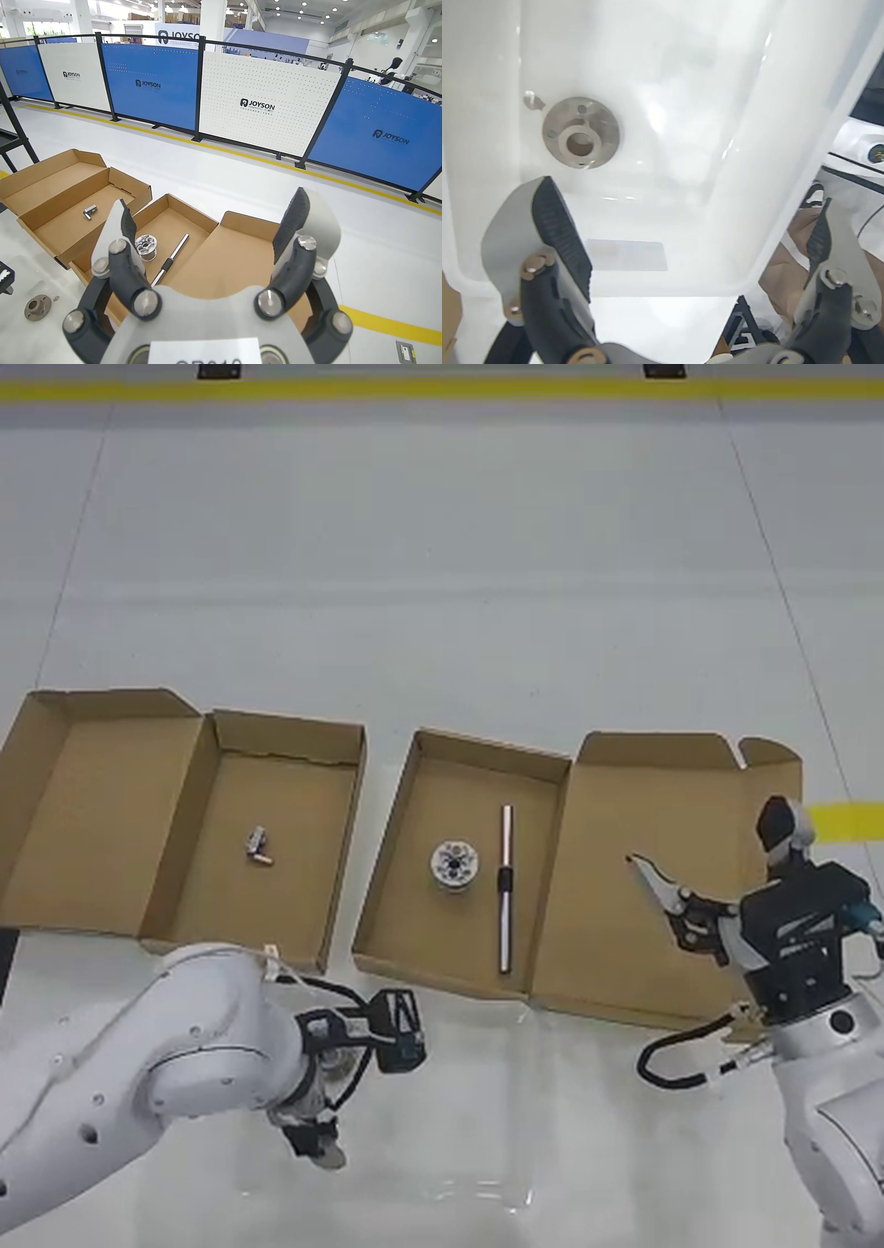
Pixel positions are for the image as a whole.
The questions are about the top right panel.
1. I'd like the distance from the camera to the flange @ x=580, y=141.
213mm.
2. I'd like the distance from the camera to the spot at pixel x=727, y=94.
228mm.
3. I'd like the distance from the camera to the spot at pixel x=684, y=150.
246mm.
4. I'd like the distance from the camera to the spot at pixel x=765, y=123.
227mm.
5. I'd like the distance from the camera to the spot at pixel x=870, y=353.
69mm.
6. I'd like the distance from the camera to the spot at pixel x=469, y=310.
290mm.
